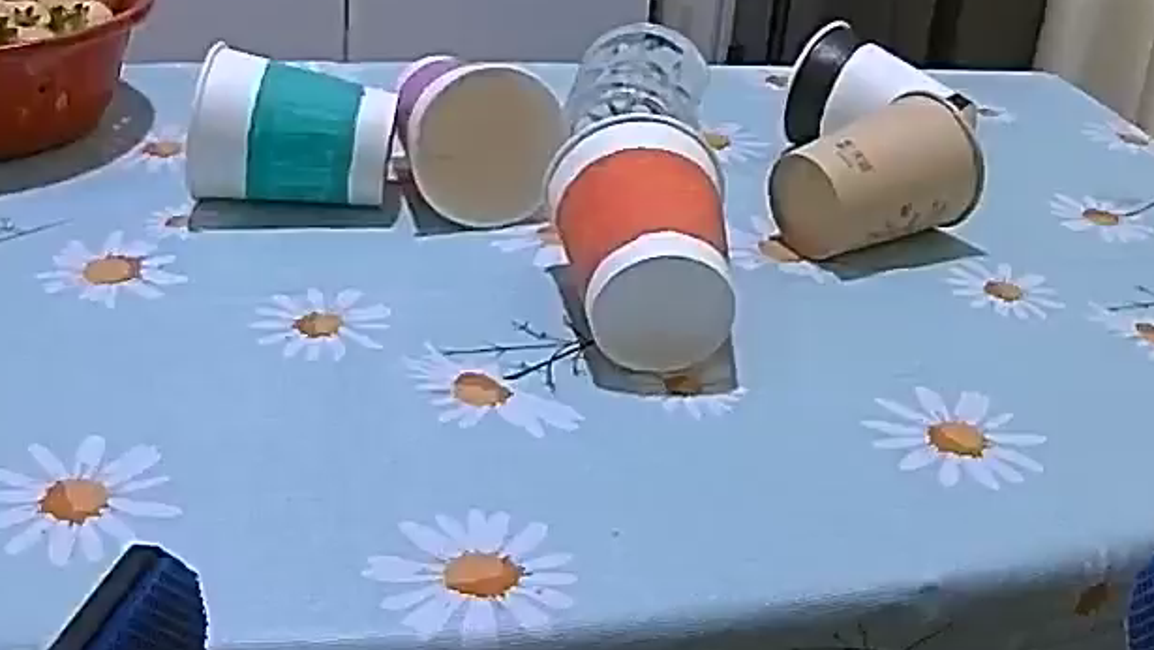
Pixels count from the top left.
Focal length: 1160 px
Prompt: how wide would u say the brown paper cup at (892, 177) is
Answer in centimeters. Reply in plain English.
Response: Looks like 5.6cm.

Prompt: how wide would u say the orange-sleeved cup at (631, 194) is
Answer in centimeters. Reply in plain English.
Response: Looks like 6.0cm.

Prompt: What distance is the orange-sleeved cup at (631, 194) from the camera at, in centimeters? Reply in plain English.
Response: The camera is 44.3cm from the orange-sleeved cup at (631, 194).

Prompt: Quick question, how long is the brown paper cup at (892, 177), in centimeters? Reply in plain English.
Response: It measures roughly 10.5cm.

